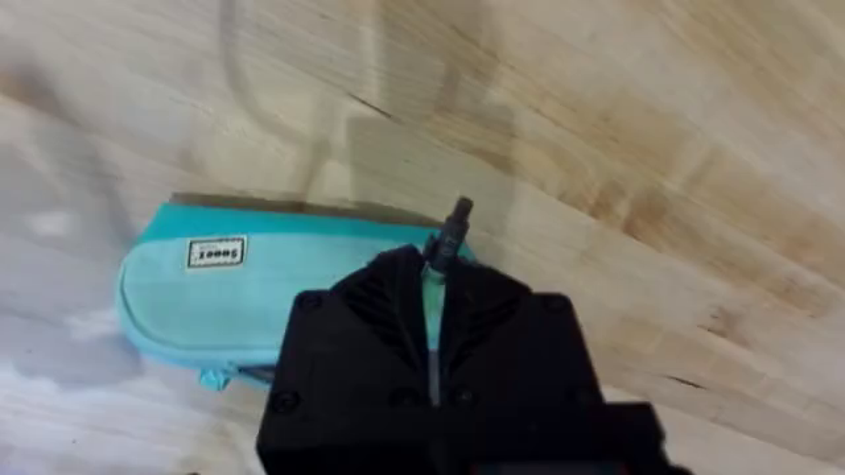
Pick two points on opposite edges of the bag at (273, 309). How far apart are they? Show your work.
Real size ≈ 10.4 cm
Edges: (267, 383), (281, 212)
Apparent size = √((281 − 267)² + (383 − 212)²) = 172 px
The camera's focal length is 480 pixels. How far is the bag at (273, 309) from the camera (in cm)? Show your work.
Depth = focal length × real size ÷ apparent size = 480 × 10.4 ÷ 172 = 29.0 cm
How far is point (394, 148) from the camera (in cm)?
32.1
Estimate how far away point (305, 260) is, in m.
0.292
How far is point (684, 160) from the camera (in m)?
0.358
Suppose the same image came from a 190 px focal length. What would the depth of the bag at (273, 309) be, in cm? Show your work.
Depth = focal length × real size ÷ apparent size = 190 × 10.4 ÷ 172 = 11.5 cm
